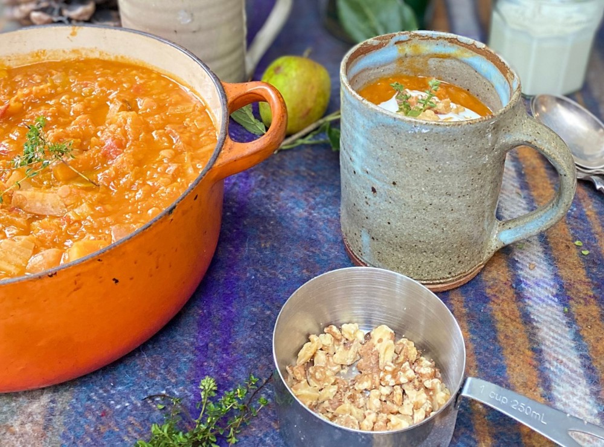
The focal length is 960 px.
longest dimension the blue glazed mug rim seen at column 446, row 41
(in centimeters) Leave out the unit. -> 9
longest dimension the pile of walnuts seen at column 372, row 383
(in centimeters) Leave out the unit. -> 8
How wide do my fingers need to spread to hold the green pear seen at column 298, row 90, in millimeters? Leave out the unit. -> 44
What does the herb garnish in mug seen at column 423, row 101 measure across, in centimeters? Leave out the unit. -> 2
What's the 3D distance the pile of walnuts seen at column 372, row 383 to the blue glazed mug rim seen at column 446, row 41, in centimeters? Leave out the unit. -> 18
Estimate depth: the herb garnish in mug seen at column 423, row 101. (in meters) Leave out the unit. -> 0.47
